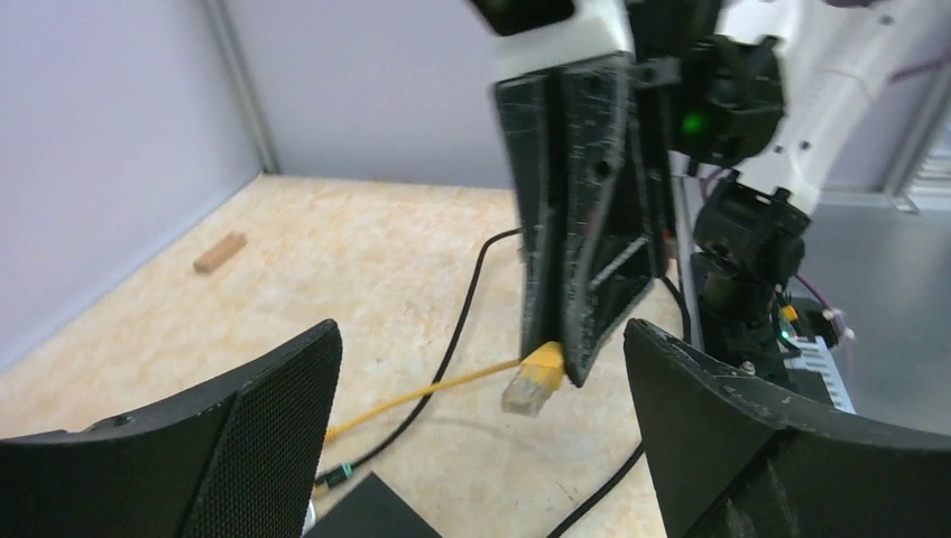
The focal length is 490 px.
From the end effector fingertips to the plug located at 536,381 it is 0.025 m.
